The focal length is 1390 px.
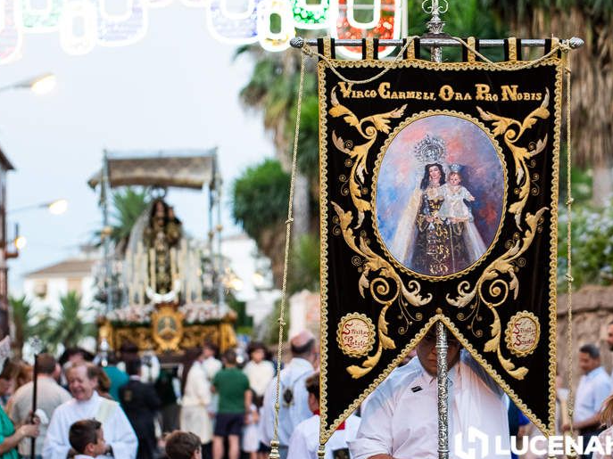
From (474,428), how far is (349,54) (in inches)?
138

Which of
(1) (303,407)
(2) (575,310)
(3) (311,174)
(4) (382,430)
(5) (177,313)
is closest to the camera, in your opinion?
(4) (382,430)

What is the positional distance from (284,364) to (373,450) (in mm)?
9941

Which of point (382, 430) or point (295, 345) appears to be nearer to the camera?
point (382, 430)

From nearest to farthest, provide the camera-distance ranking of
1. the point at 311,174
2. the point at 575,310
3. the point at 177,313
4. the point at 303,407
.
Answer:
the point at 303,407 < the point at 575,310 < the point at 177,313 < the point at 311,174

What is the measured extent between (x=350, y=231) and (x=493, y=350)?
91 cm

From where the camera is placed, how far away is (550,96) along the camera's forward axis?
6.96 metres

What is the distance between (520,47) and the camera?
22.9ft

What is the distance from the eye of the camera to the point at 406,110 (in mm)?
6892

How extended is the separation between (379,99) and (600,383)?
5.37 metres

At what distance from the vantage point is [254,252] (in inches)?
2161

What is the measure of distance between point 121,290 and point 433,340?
64.5 ft

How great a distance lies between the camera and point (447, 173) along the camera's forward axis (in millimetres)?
6884

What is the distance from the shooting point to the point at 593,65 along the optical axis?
2114 centimetres

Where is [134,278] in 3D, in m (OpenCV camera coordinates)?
(-3.22, 0.92, 25.99)

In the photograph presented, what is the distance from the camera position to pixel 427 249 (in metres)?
6.84

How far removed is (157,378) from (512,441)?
13380 mm

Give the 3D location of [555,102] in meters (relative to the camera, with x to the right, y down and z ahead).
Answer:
(1.25, -0.63, 6.97)

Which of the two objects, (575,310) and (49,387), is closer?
(49,387)

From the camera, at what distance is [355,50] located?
10.7m

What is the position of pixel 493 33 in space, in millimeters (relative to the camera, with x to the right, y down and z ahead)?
(3145, -3295, 23339)

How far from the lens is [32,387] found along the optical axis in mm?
12142

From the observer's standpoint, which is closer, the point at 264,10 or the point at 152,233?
the point at 264,10
